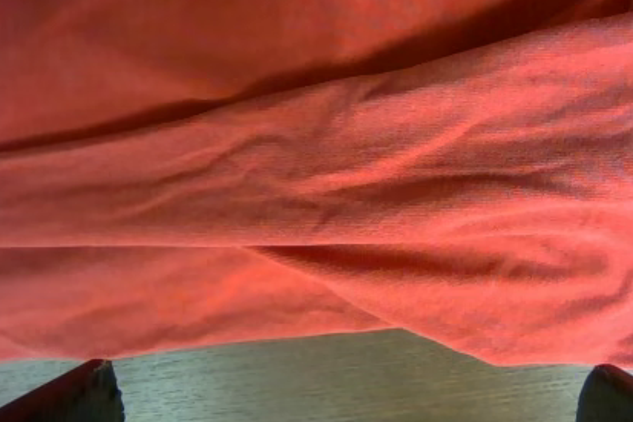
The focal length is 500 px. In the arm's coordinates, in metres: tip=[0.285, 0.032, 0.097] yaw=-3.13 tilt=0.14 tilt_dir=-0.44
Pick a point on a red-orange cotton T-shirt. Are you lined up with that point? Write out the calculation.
Red-orange cotton T-shirt: at (229, 137)
Spot straight below the gripper: (385, 197)
Error right in the image ≈ -0.062 m
Error up in the image ≈ 0.021 m
Image right, in the arm's axes = (cos(yaw), sin(yaw)) = (cos(-3.13), sin(-3.13)) = (-1.000, -0.012)
Image up, in the arm's axes = (-sin(yaw), cos(yaw)) = (0.012, -1.000)
Move = error right · image right + error up · image up = -0.062 · (-1.000, -0.012) + 0.021 · (0.012, -1.000) = (0.062, -0.020) m
Target = tip + move = (0.285, 0.032) + (0.062, -0.020) = (0.347, 0.012) m
Distance to move = √(0.062² + (-0.020)²) = 0.065 m
Lined up (within 0.02 m)? 0.065 ≥ 0.02, so no
